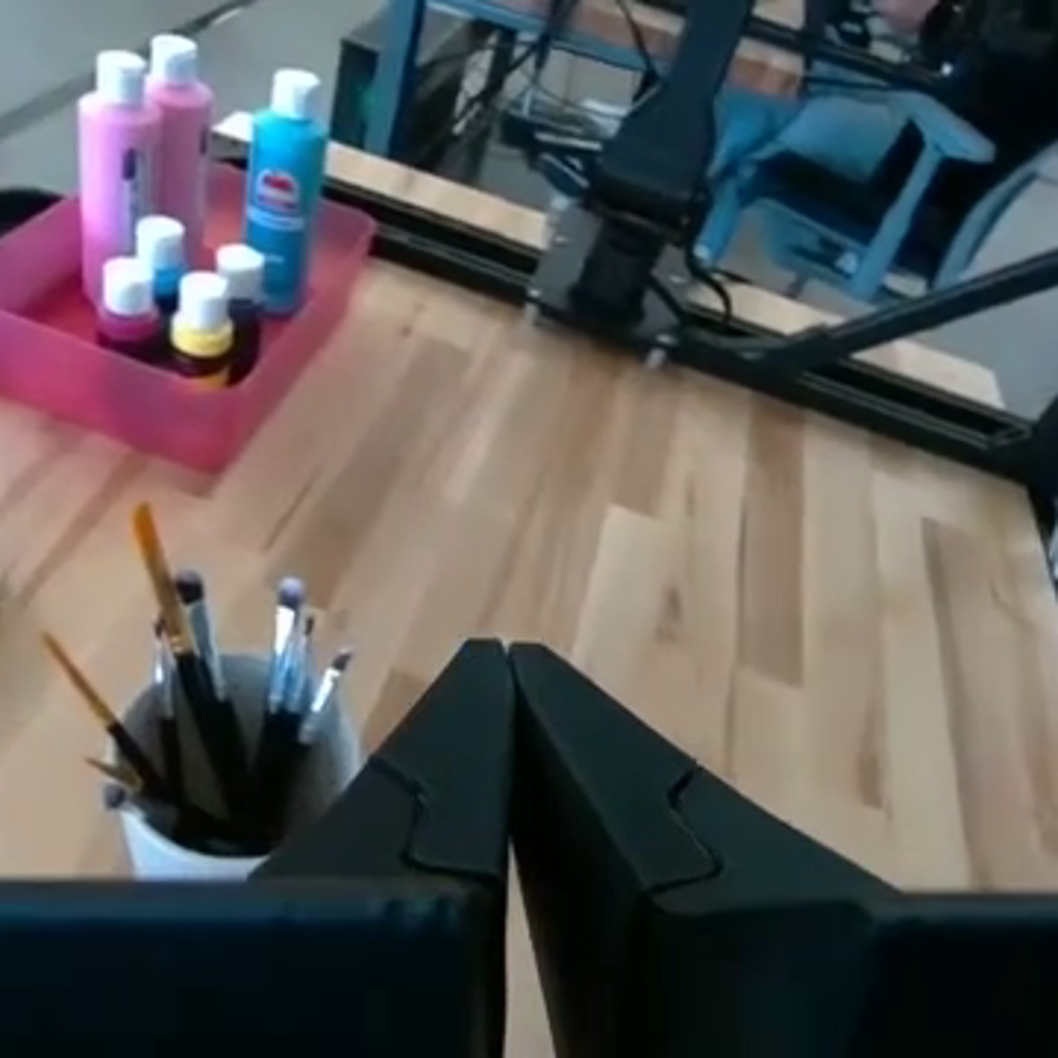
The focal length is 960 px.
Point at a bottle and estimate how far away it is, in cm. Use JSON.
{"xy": [289, 136], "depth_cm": 61.0}
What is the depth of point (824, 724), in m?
0.53
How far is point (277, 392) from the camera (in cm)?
61.6
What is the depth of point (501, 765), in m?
0.07
